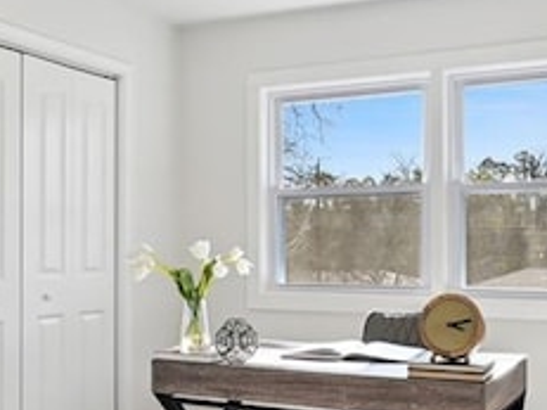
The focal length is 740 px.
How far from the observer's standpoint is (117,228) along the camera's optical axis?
4.31 m

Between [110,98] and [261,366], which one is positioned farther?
[110,98]

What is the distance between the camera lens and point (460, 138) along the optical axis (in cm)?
387

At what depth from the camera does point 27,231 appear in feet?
12.5

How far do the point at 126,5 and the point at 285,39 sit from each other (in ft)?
2.96

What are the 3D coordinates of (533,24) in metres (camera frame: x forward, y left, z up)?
(3.63, -1.32, 0.90)

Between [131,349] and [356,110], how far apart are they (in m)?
1.87

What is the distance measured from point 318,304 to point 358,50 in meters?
1.44

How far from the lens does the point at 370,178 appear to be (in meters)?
4.17

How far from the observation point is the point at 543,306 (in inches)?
138

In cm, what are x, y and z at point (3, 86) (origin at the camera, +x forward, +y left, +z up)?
(371, 124, 55)

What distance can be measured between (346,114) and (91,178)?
1.45 meters

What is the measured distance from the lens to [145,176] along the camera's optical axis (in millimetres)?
4483

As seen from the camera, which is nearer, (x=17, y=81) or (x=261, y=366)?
(x=261, y=366)

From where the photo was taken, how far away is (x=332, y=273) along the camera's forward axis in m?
4.27

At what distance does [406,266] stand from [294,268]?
72cm

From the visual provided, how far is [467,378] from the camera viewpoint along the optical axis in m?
2.13

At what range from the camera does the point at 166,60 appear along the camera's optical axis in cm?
469

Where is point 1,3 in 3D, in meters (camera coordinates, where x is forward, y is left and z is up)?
(3.68, 1.23, 0.92)

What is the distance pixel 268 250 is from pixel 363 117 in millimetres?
974
